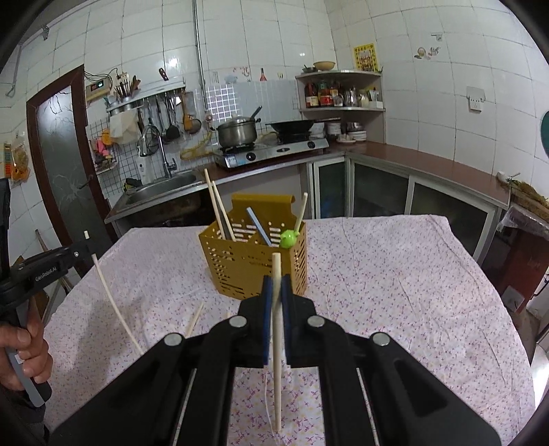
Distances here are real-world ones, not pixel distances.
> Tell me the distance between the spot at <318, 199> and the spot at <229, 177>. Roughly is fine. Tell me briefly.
My estimate is 65 centimetres.
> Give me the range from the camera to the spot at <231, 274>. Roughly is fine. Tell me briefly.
About 33 centimetres.
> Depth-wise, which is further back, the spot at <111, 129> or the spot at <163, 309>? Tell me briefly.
It's the spot at <111, 129>.
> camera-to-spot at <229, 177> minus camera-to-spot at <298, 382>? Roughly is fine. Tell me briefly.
Approximately 84 centimetres.
